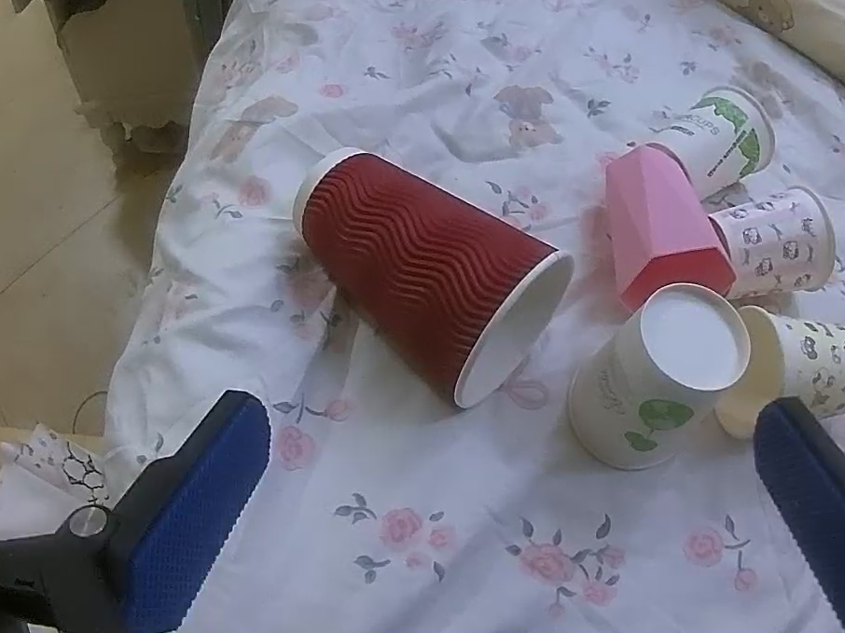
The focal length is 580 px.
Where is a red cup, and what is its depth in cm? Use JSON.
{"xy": [462, 290], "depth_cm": 23.1}
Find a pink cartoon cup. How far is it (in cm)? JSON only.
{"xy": [778, 240], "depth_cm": 30.9}
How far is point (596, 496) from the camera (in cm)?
25.4
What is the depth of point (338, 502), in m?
0.223
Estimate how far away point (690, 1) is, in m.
0.586
